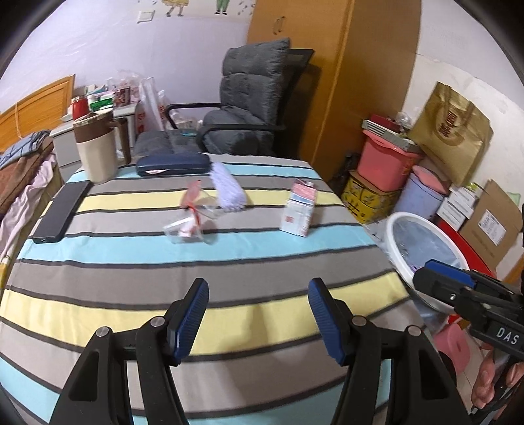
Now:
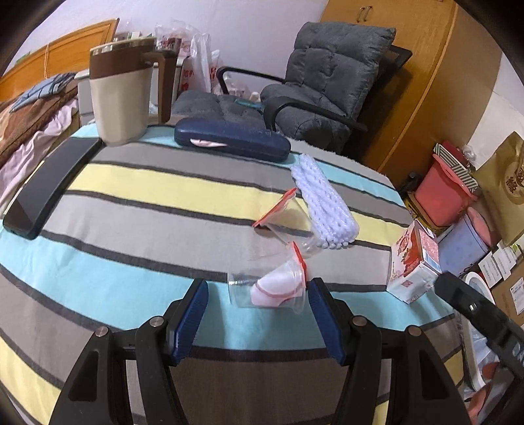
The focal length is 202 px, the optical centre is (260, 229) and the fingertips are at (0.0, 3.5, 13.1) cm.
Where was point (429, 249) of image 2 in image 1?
[302, 192]
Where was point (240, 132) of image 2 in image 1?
[175, 160]
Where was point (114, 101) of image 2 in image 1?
[96, 155]
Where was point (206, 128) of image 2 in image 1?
[155, 162]
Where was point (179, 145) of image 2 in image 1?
[141, 176]
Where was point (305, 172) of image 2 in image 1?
[216, 173]
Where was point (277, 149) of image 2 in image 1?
[200, 164]
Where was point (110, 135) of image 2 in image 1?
[96, 177]
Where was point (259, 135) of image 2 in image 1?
[187, 158]
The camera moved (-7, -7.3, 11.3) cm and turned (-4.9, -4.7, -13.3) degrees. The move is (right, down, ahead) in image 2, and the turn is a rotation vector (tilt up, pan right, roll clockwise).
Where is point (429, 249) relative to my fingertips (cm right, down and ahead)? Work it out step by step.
Match in image 1: (302, 192)
Lens distortion: too large to triangulate
Depth by eye ~ 14.1 cm
Right of the camera ~ 16.2 cm
Down from the camera ~ 2.0 cm
Offset = (right, down, depth) - fingertips = (16.2, 2.0, 14.1) - (0.0, 3.5, 13.1) = (16.2, -1.5, 1.0) cm
Is that point where the fingertips would close? no
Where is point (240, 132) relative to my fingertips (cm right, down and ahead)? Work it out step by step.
Match in image 1: (175, 160)
Lens distortion: too large to triangulate
Depth by eye ~ 22.8 cm
Right of the camera ~ -2.4 cm
Down from the camera ~ -11.9 cm
Offset = (right, down, depth) - fingertips = (-2.4, -11.9, 22.8) - (0.0, 3.5, 13.1) = (-2.4, -15.4, 9.7) cm
Is that point where the fingertips would close? no
